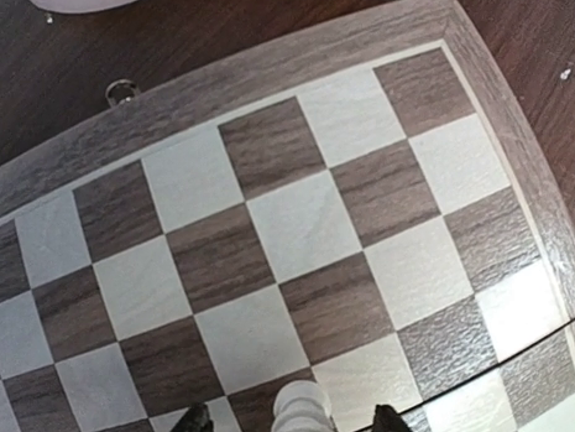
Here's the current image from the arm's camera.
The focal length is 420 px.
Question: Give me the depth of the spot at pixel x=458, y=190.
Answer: 138 mm

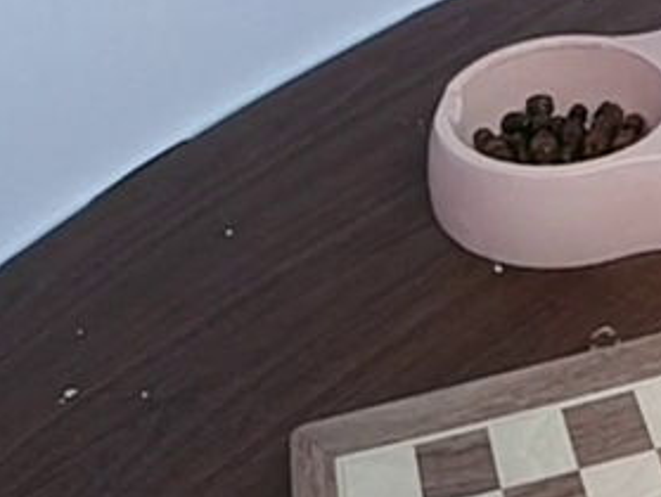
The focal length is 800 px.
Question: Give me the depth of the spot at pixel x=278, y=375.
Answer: 400 mm

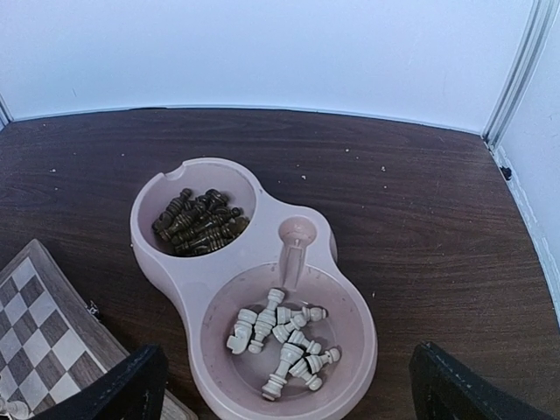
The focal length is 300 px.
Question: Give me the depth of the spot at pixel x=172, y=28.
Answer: 412 mm

